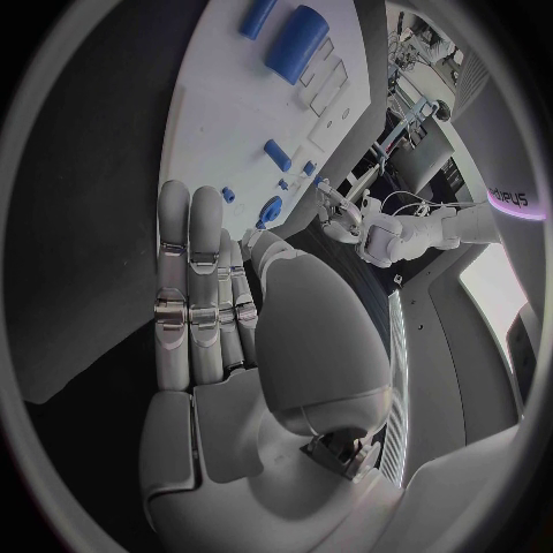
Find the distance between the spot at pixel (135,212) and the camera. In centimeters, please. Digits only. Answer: 12.9
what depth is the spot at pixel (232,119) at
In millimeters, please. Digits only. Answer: 122
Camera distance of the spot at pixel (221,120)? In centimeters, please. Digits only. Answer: 11.5
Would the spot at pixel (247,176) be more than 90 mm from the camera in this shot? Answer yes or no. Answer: yes
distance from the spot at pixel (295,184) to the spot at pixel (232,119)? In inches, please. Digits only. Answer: 10.4
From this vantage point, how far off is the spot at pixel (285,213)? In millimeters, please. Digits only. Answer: 472
